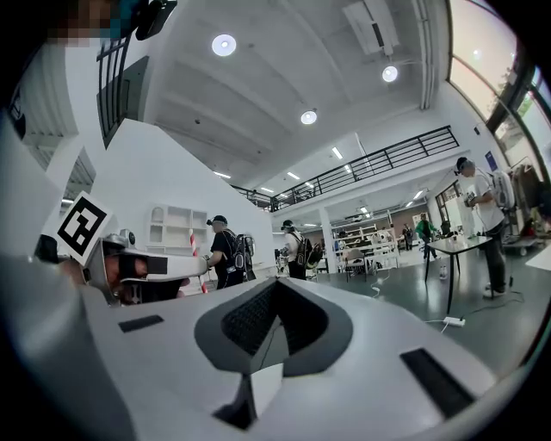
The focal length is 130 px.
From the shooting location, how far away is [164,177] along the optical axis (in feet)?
6.50

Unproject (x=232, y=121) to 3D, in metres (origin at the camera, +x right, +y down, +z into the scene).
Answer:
(-1.873, -3.981, 4.585)

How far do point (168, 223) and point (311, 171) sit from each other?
7.93m

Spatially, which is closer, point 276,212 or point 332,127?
point 332,127

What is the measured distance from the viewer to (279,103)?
13.536 ft

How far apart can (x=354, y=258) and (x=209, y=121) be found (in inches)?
289.80

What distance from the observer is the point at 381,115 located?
11.393 ft

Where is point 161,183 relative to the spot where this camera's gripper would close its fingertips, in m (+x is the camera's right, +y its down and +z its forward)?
(-2.152, -0.649, 1.799)

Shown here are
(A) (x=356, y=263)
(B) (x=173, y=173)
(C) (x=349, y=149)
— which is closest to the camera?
(B) (x=173, y=173)

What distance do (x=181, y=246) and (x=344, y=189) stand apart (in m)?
4.97

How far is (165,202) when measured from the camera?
6.274ft

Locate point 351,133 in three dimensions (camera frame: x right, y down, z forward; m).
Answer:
(3.103, -3.436, 4.483)

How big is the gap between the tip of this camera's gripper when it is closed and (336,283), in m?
4.14

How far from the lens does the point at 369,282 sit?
275.9cm

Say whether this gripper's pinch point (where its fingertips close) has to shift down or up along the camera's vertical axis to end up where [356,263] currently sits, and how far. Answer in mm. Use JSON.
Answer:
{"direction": "down", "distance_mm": 1404}

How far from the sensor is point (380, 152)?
360.9cm

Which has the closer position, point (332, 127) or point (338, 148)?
point (332, 127)

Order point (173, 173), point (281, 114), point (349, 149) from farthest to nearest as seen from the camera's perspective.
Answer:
point (349, 149) > point (281, 114) > point (173, 173)

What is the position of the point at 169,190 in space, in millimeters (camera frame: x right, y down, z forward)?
(-2042, -474, 2011)

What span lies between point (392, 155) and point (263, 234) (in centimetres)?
520.0

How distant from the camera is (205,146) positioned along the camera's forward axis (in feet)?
18.28

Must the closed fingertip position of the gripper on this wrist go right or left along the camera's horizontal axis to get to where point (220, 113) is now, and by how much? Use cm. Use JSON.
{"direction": "left", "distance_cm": 224.2}

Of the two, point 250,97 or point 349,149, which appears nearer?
point 250,97

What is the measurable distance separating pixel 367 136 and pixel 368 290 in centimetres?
583.5

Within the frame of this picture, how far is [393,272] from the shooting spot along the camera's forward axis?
2850 mm

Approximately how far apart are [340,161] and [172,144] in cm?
782.6

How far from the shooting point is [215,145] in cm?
568.4
